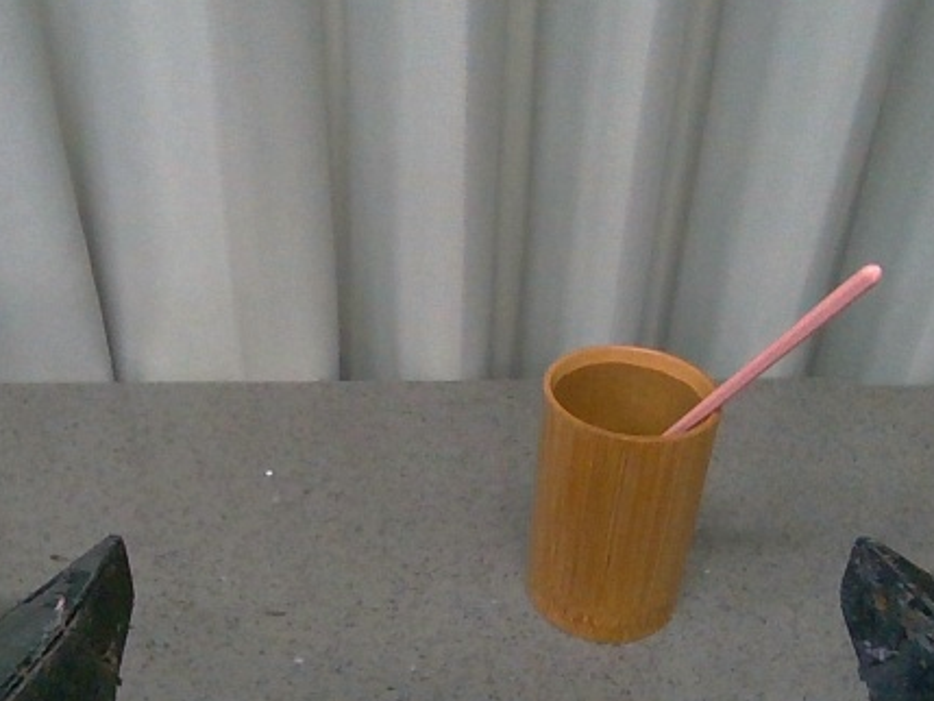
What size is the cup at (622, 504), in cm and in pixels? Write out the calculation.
True size ≈ 14.6 cm
Edge pixels: (611, 640), (636, 349)
Size in the image = √((636 − 611)² + (640 − 349)²) = 292 px
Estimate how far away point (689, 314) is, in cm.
67.9
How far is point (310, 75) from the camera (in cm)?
55.0
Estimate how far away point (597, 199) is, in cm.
60.1
